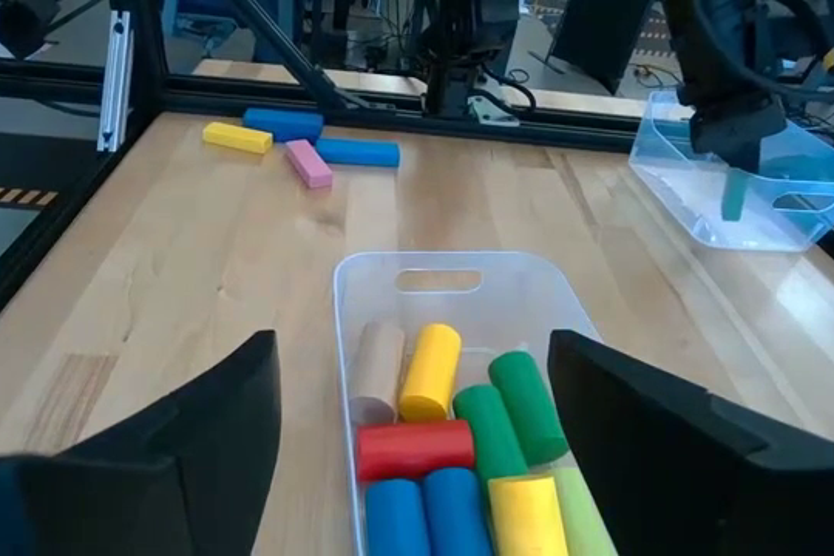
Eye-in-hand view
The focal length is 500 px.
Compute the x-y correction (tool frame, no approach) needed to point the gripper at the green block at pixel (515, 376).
Right: 7.8cm / down: 10.8cm.
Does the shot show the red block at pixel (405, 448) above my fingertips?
No.
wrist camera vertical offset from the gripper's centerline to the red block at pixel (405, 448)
Down: 12.0cm.
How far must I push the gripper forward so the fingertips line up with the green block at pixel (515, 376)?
16.8cm.
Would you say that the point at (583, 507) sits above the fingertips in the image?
No.
